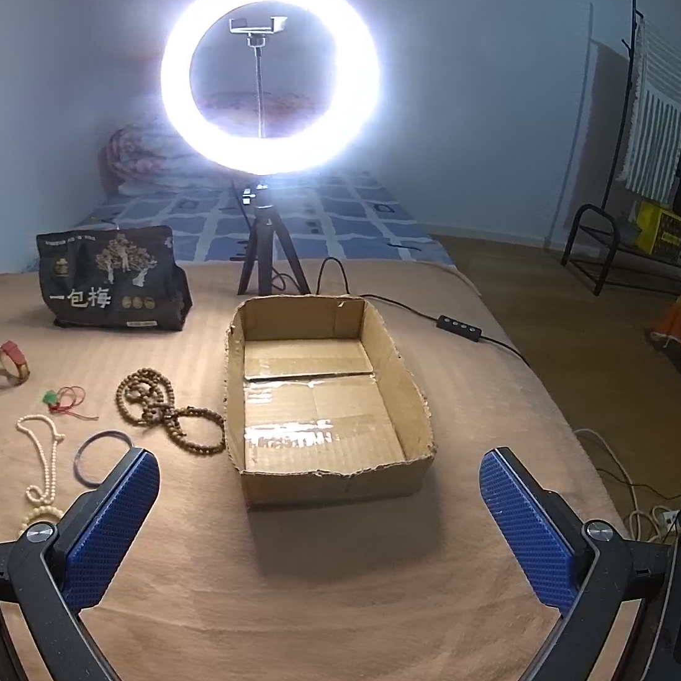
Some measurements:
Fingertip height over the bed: 0.199 m.
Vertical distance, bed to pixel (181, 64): 0.357 m.
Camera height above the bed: 0.304 m.
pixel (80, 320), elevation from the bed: 0.016 m.
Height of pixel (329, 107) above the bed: 0.297 m.
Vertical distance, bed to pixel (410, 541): 0.000 m.
